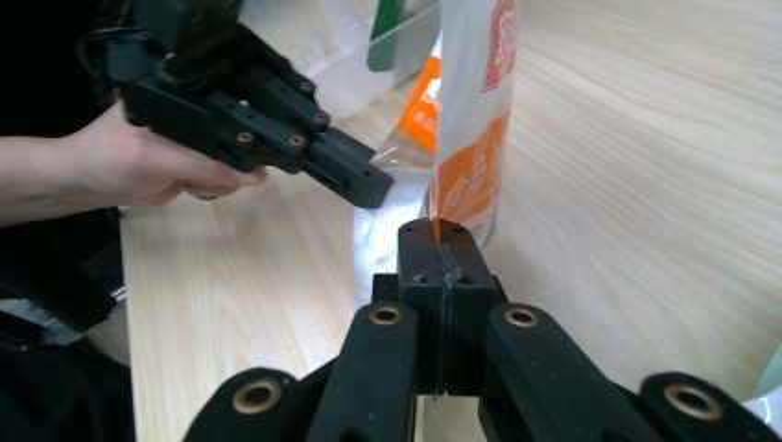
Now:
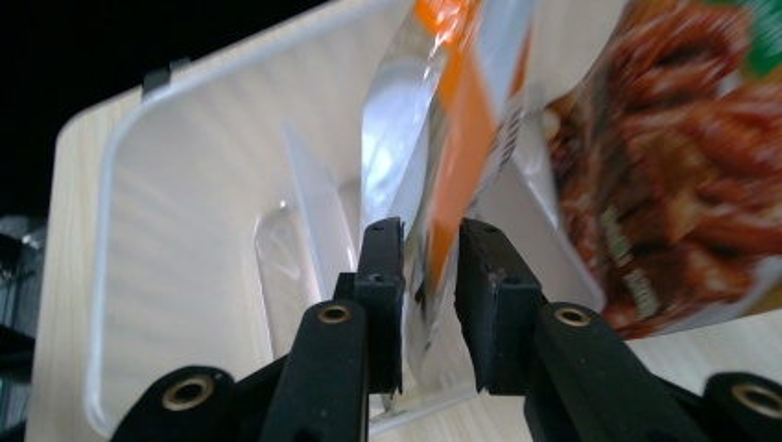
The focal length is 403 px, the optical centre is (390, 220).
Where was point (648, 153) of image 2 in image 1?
out of view
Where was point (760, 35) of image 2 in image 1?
out of view
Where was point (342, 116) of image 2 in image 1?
[274, 26]
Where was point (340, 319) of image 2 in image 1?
on the gripper
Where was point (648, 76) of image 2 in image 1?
out of view
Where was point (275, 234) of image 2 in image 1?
hidden
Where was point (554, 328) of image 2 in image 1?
on the gripper
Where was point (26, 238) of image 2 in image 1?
[52, 320]
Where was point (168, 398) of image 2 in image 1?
on the gripper
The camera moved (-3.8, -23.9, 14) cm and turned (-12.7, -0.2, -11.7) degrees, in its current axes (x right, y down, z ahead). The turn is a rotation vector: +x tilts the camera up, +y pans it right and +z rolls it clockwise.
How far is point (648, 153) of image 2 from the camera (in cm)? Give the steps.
In image 1: out of view, so can't triangulate
Depth by eye ≈ 13.3 cm
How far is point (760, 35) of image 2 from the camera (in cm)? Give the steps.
In image 1: out of view, so can't triangulate
Depth by eye ≈ 10.2 cm
